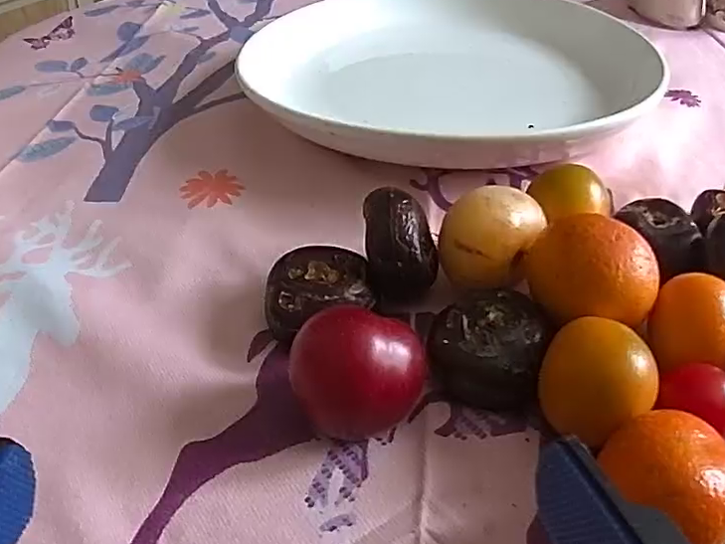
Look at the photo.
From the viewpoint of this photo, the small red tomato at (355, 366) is seventeen centimetres away.
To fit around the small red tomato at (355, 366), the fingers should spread four centimetres.
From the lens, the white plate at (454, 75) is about thirty-seven centimetres away.
